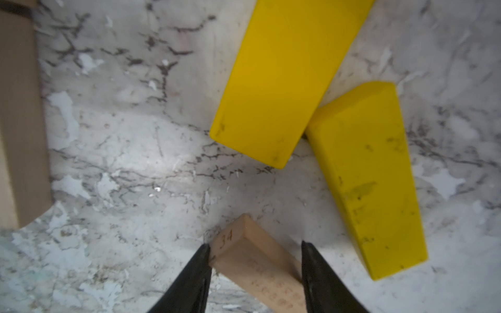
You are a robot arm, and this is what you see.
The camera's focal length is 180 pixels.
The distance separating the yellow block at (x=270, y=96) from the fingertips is 8 cm.
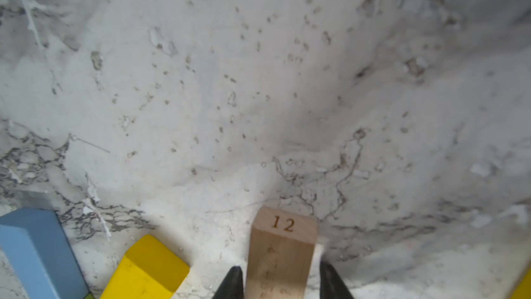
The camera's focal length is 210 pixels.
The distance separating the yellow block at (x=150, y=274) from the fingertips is 6 cm.
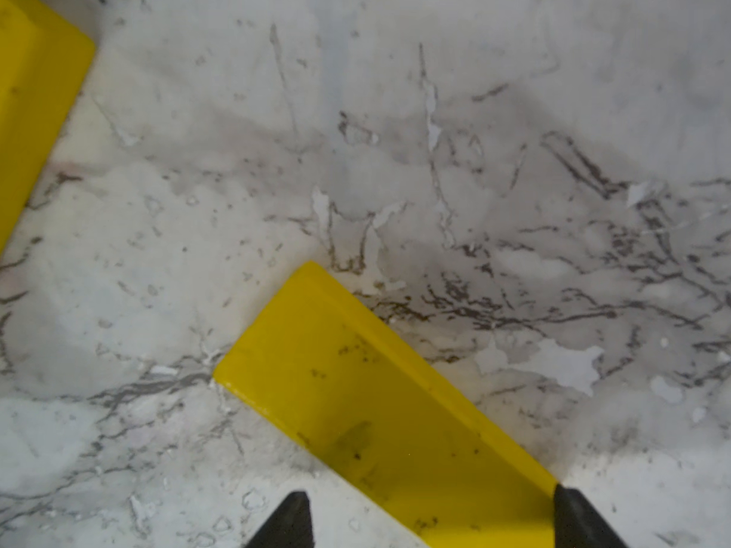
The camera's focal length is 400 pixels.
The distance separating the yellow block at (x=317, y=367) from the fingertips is 4 cm.
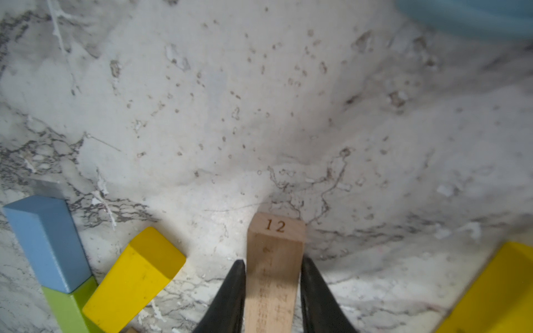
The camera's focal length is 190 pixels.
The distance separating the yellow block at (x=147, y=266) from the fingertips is 7 cm.
